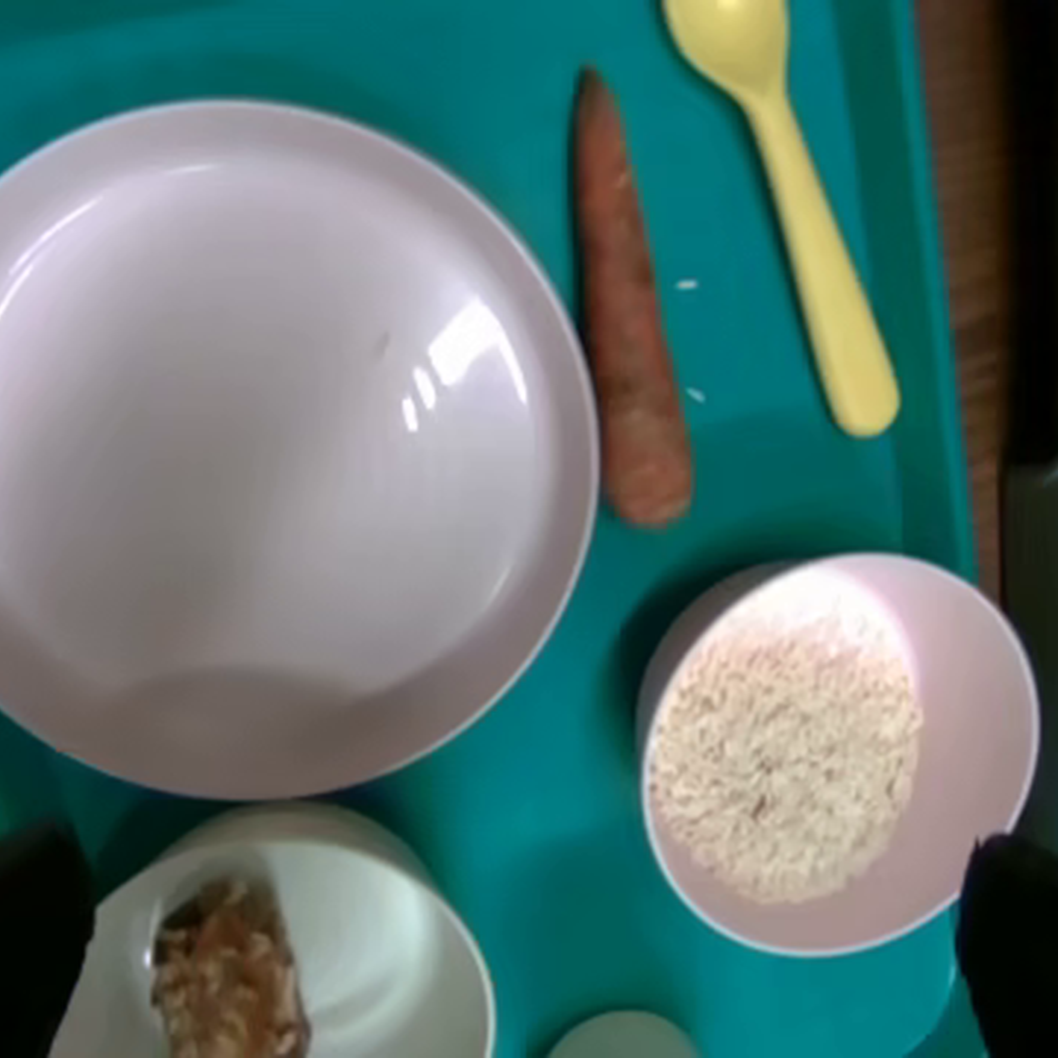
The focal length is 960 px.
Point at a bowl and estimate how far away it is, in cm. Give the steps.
Location: (236, 424)
Edge pixels: (235, 104), (235, 797)
Apparent size = 797 − 104 = 693 px
Real size ≈ 18.6 cm
Depth = focal length × real size ÷ apparent size = 960 × 18.6 ÷ 693 = 25.8 cm
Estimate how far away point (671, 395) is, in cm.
26.4
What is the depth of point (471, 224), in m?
0.248
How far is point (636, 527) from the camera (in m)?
0.293
